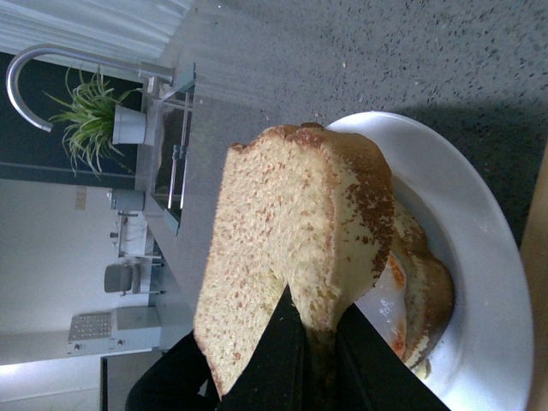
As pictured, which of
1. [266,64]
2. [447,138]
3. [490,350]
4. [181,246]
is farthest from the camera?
[181,246]

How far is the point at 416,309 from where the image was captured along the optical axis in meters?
0.15

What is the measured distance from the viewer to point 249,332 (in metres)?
0.12

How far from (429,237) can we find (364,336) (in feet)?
0.34

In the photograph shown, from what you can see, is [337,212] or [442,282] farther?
[442,282]

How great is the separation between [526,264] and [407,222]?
5.0cm

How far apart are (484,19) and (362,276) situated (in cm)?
14.9

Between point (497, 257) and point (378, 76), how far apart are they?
5.42 inches

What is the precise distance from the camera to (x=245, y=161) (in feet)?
0.50

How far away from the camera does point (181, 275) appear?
70.6 centimetres

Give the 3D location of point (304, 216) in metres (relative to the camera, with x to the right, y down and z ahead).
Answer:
(0.008, 0.002, 0.089)

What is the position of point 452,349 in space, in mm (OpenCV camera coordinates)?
(78, 61, 148)

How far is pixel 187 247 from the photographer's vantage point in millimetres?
681

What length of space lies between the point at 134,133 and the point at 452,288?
131.9cm

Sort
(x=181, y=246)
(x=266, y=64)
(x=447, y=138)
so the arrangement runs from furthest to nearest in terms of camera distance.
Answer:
(x=181, y=246) > (x=266, y=64) > (x=447, y=138)

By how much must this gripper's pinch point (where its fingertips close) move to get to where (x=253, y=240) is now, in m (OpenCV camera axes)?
(-0.016, -0.011, 0.035)

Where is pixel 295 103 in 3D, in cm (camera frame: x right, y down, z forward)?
(2.0, -9.9, 31.7)

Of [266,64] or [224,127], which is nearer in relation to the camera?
[266,64]

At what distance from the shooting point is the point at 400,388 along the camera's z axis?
2.42 inches

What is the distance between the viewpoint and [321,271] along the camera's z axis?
79mm

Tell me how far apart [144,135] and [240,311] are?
1.30 metres

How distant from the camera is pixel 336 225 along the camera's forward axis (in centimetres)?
7.8

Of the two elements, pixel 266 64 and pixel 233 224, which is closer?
pixel 233 224

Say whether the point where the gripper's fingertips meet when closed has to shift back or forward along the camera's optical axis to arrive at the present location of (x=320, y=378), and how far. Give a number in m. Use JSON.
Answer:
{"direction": "back", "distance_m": 0.025}

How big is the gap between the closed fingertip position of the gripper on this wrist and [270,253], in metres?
0.02

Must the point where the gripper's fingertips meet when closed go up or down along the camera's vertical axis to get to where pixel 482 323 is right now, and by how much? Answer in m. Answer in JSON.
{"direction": "down", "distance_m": 0.022}

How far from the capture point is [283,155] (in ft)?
0.37
